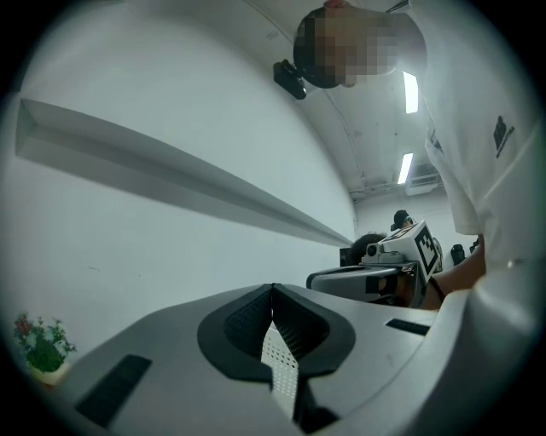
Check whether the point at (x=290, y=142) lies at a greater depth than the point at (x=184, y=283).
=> Yes
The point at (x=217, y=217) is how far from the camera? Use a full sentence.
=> The distance from the camera to the point at (x=217, y=217) comes out to 56.2 centimeters.
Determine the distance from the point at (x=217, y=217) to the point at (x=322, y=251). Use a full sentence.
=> The segment joining the point at (x=217, y=217) and the point at (x=322, y=251) has a length of 131.7 centimeters.
